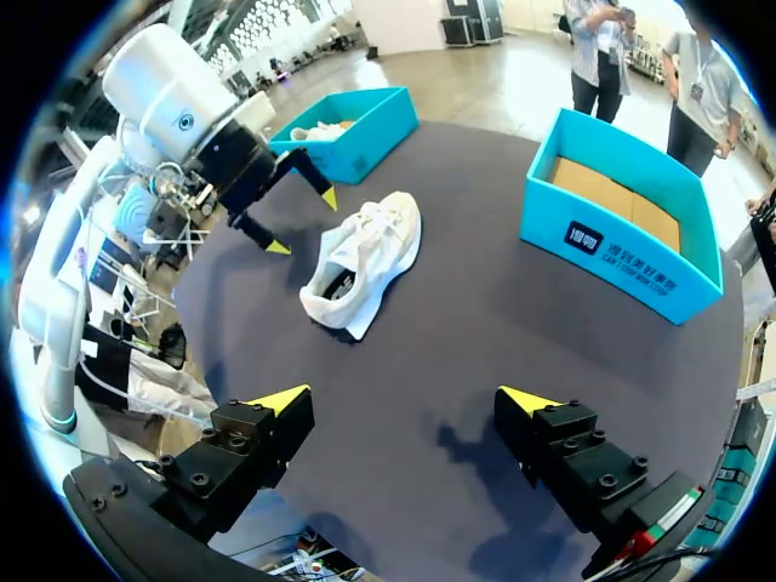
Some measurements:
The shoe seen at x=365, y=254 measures 14 cm across.
